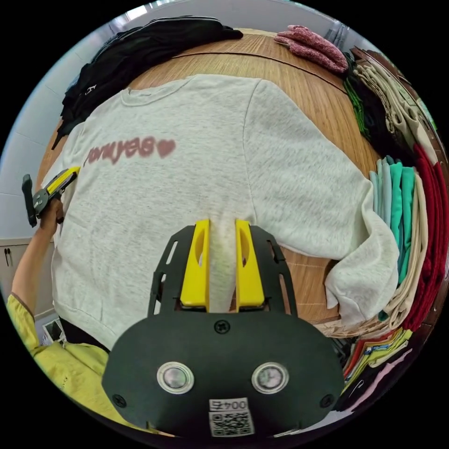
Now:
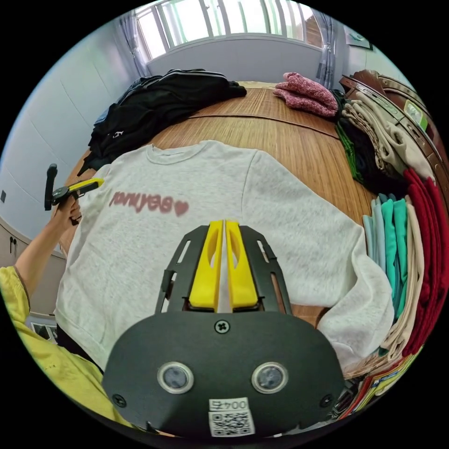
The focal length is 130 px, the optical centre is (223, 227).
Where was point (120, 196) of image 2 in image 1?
[95, 152]
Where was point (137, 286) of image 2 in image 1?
[123, 250]
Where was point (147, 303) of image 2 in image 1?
[136, 267]
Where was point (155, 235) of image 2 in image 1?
[137, 185]
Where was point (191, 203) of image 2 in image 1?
[178, 140]
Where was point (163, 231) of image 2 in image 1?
[146, 178]
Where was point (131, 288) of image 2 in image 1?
[117, 254]
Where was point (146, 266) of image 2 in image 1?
[129, 224]
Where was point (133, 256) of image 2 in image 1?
[113, 215]
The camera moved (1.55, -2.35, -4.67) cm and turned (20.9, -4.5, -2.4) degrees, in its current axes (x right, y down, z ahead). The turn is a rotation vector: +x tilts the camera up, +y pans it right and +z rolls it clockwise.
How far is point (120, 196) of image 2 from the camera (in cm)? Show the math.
Match in image 1: (95, 152)
Lens distortion: too large to triangulate
Depth ≈ 34.1 cm
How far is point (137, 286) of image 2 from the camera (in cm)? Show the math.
Match in image 1: (123, 250)
Lens distortion: too large to triangulate
Depth ≈ 22.8 cm
